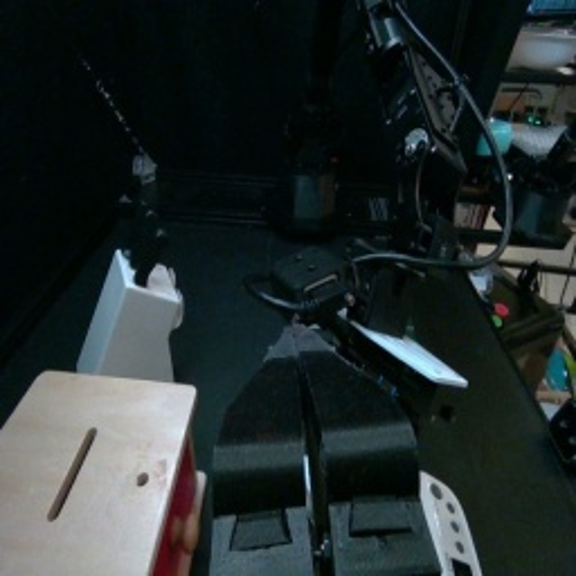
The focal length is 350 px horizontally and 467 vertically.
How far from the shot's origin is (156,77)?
0.891m

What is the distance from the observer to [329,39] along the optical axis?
0.583 metres

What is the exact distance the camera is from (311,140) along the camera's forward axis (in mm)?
709

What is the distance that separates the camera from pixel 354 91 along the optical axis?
881mm

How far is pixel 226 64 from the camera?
0.869 meters

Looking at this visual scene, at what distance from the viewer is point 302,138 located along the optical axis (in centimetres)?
70.8

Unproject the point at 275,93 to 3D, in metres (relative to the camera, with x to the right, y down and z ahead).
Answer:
(-0.034, -0.375, 0.890)

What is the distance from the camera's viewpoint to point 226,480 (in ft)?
0.219

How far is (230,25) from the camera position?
2.737 ft

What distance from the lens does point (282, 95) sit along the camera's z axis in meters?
0.890
